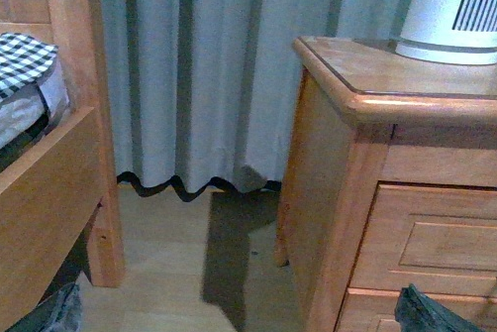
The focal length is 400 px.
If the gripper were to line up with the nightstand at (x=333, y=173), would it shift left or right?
The nightstand at (x=333, y=173)? right.

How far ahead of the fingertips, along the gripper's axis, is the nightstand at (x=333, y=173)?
Roughly 337 millimetres.

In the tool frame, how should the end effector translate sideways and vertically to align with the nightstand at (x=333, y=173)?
You'd move 141 millimetres to the right and 112 millimetres down.

